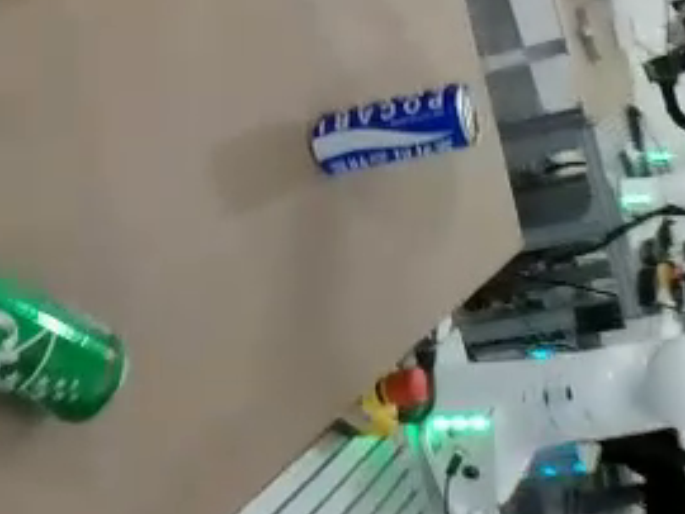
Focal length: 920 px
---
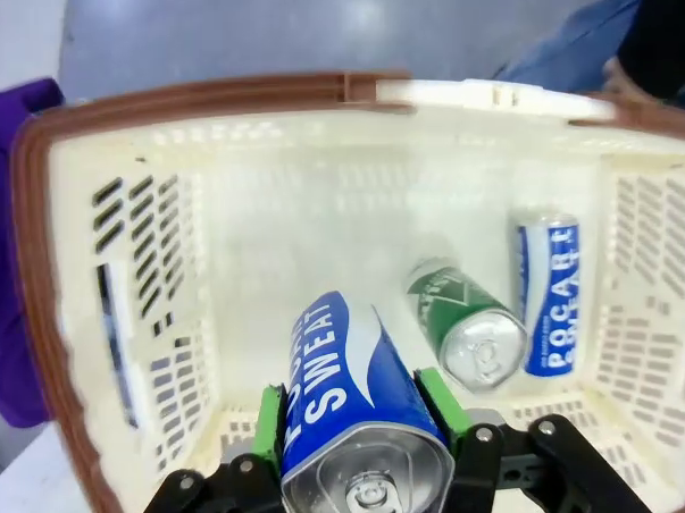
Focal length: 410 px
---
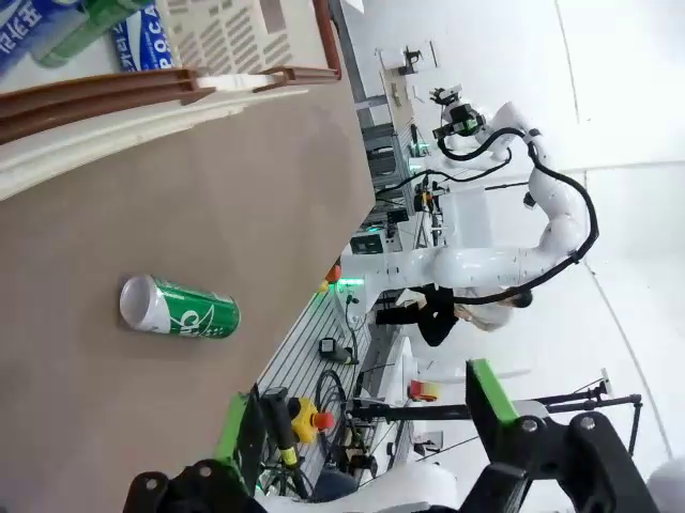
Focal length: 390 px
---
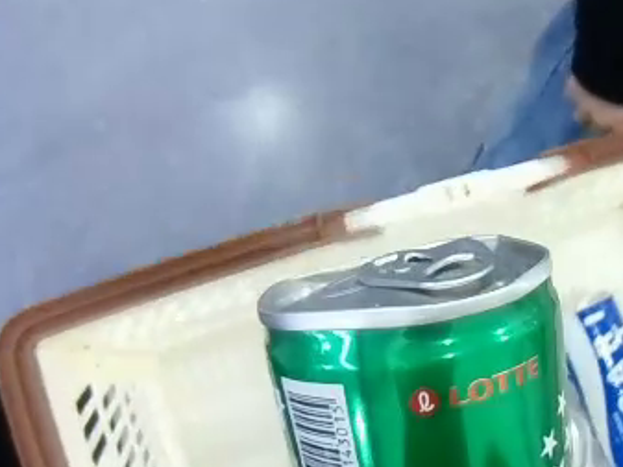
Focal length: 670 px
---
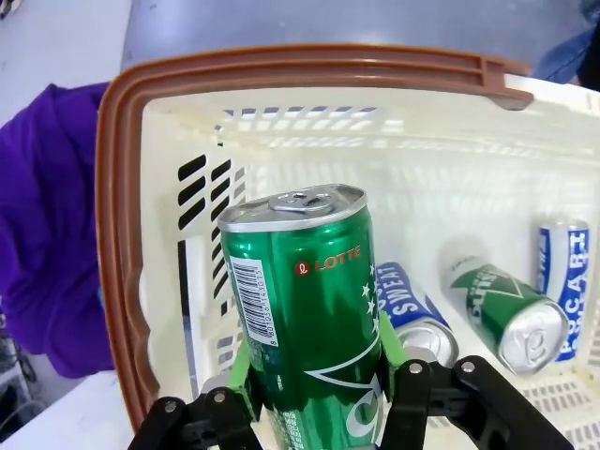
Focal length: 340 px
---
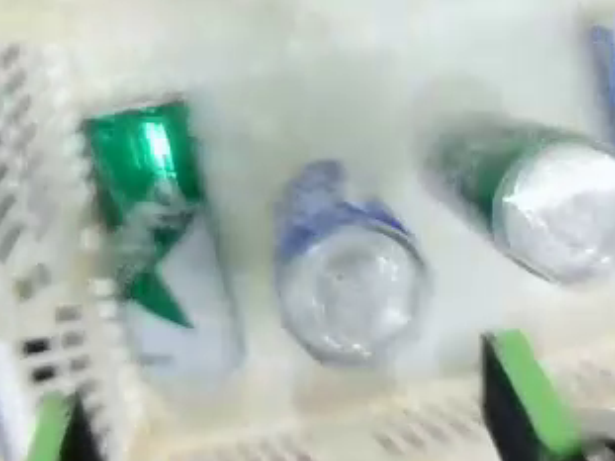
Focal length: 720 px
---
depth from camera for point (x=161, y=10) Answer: 33.2 cm
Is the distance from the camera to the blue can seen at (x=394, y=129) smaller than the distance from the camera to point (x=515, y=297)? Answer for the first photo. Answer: yep
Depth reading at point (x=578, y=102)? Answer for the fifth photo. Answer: 9.2 cm
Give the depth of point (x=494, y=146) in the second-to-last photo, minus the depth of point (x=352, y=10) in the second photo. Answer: -82.9 cm
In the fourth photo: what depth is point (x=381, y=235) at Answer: 26.5 cm
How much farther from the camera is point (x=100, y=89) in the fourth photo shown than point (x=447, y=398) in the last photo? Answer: 106.8 cm
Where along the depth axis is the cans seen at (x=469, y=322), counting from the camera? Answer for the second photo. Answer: 21.1 cm
